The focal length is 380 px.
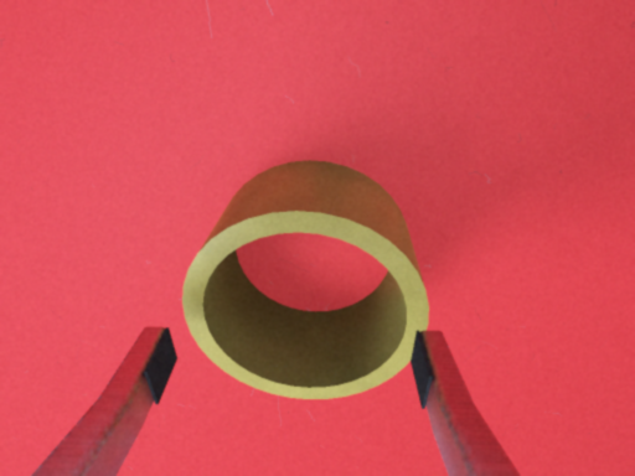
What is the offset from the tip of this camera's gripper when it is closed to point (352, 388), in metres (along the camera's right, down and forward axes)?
(0.023, 0.027, 0.029)

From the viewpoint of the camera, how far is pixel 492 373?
0.217 m

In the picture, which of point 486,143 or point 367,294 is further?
point 367,294

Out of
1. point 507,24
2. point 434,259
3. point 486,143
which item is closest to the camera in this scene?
point 507,24

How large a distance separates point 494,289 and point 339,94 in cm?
12.0

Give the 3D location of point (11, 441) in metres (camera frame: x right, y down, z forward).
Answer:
(-0.233, 0.156, 0.288)

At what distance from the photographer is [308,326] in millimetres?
191

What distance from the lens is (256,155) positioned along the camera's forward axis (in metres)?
0.160

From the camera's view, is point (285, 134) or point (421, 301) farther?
point (285, 134)

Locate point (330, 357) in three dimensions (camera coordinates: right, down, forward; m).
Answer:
(0.006, 0.055, 0.172)

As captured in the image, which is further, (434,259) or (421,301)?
(434,259)

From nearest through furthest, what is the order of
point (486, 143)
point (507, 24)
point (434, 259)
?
point (507, 24) < point (486, 143) < point (434, 259)

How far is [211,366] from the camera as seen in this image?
22.9 centimetres

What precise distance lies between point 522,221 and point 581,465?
20.5 cm

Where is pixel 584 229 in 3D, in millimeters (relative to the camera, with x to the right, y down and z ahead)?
(119, -4, 167)

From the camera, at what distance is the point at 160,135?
15.8 centimetres

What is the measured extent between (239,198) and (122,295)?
4.18 inches

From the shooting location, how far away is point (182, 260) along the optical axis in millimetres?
190

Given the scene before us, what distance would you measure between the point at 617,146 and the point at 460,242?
6.9 cm

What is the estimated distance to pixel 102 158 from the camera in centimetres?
16.5

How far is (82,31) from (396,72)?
117 millimetres

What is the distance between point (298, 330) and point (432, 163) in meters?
0.101

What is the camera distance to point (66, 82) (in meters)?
0.149

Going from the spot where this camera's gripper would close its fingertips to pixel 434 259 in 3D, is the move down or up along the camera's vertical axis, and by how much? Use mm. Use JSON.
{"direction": "up", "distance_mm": 26}

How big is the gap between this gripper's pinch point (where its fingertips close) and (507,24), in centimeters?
13.3

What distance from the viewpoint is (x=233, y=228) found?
0.123m
